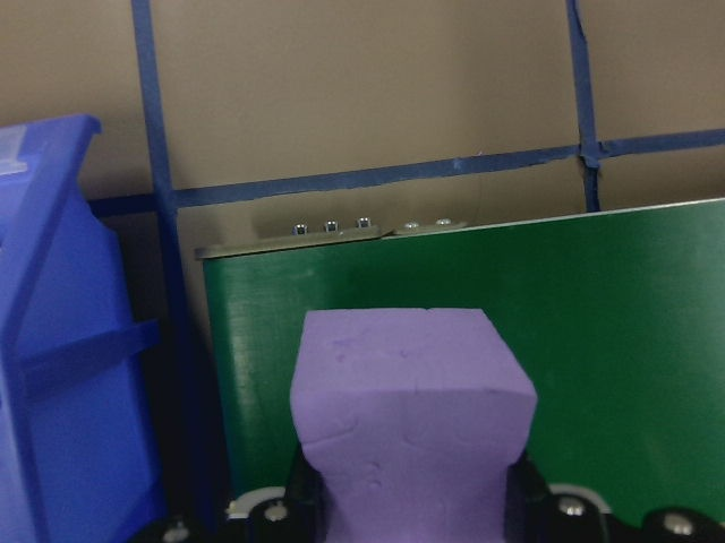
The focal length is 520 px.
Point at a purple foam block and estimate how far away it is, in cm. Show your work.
Pixel: (414, 401)
Endpoints: (296, 425), (529, 425)
Apparent size = 529 - 296 = 233 px
Physical size ≈ 5.6 cm
Distance = focal length * physical size / apparent size = 520 * 5.6 / 233 = 12.5 cm
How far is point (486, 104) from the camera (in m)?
0.284
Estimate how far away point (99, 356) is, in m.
0.218
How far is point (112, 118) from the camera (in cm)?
27.7
